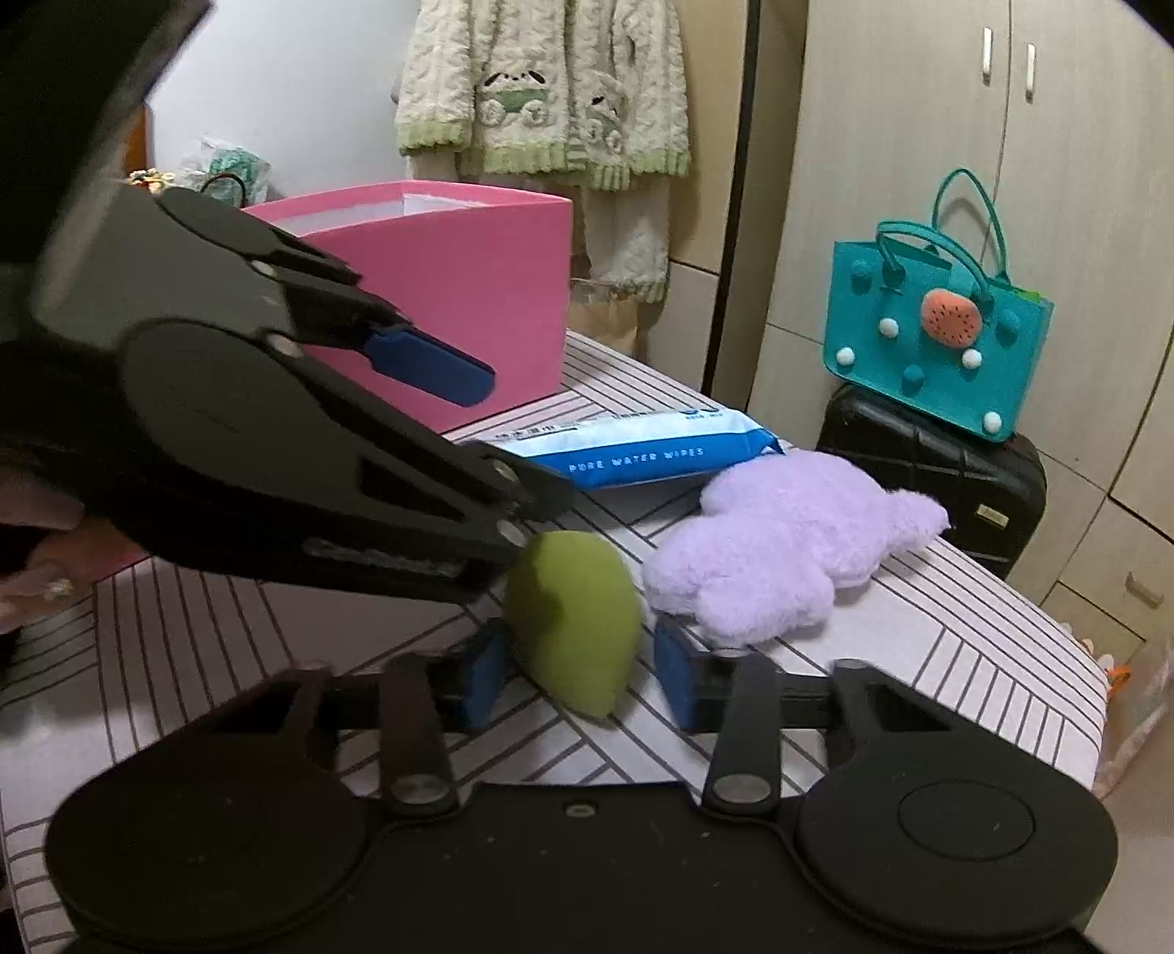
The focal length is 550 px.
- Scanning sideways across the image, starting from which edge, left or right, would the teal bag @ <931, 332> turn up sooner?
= right
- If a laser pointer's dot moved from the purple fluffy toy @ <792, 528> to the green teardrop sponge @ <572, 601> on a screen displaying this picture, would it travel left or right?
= left
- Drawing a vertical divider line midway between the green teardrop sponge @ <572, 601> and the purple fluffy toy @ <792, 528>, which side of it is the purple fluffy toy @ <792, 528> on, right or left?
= right
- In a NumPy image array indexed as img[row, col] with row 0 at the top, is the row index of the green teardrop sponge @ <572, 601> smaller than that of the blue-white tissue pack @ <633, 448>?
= no
